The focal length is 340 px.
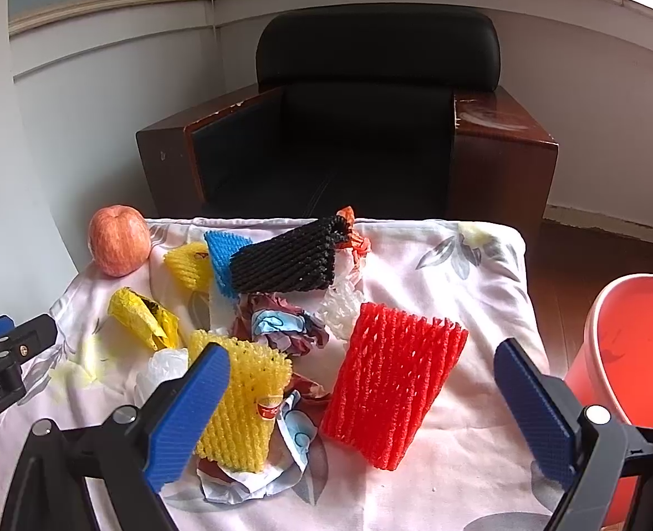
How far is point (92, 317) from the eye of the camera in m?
0.298

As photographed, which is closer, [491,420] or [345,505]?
[345,505]

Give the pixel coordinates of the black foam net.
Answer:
(289, 259)

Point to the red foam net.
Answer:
(394, 382)

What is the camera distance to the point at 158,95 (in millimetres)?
1062

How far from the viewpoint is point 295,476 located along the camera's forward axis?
17.5cm

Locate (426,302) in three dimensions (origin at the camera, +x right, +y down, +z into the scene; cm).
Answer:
(8.3, 3.2, 27.8)

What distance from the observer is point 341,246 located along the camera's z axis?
11.18 inches

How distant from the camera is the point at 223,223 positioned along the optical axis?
0.393m

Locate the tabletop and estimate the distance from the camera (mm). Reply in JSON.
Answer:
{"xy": [444, 520], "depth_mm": 147}

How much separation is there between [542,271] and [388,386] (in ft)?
3.446

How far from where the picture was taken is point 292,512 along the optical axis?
163mm

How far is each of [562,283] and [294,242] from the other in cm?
103.2

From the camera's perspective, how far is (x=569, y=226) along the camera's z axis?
1156 mm

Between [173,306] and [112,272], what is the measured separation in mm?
111

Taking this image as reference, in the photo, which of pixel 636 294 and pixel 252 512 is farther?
pixel 636 294

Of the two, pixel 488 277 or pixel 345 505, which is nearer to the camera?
pixel 345 505

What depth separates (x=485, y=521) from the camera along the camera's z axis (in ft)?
0.458

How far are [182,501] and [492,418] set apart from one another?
8.33 inches

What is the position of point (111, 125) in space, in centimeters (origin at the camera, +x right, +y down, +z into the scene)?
(-74.3, -45.3, 91.4)
